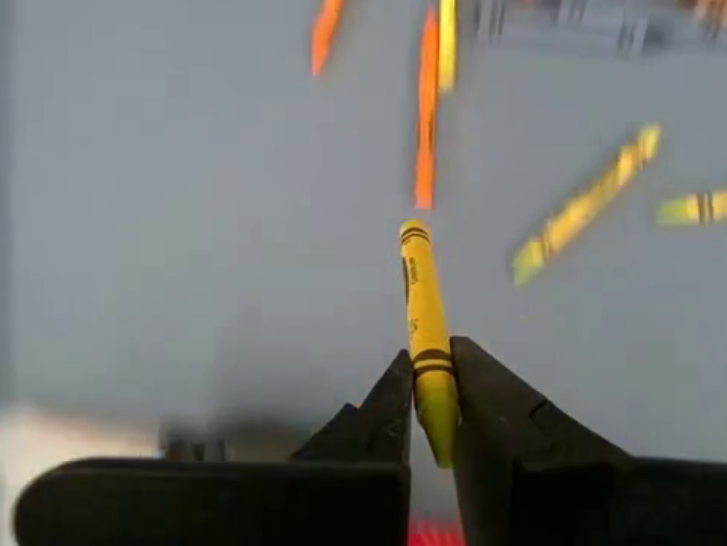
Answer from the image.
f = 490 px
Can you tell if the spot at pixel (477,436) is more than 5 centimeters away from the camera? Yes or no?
yes
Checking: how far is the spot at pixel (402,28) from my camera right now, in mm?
247 millimeters from the camera.
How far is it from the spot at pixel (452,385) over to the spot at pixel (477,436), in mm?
Somewhere around 15 millimeters.
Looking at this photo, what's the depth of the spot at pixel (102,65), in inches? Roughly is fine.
I'd say 11 inches.
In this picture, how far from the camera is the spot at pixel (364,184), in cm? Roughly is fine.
About 26 centimeters.
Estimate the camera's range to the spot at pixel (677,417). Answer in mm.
Approximately 249 millimeters.
